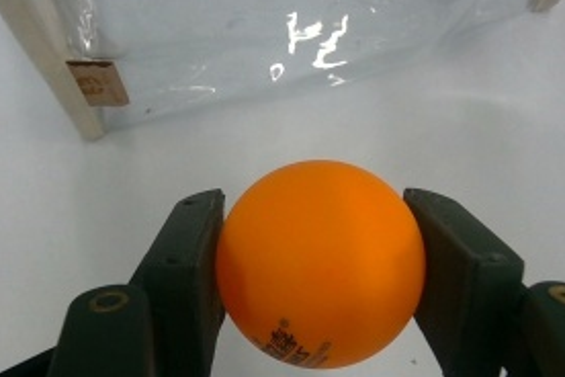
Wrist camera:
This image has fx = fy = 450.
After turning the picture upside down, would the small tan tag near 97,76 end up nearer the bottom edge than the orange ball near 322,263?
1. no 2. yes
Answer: 2
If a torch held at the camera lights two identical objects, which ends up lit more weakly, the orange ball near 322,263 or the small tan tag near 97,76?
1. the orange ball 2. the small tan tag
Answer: 2
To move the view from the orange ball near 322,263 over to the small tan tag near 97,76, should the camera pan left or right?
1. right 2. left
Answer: 2
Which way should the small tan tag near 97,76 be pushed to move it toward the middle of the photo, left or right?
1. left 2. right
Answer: 2
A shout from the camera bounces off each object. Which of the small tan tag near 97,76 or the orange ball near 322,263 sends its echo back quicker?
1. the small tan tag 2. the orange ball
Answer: 2
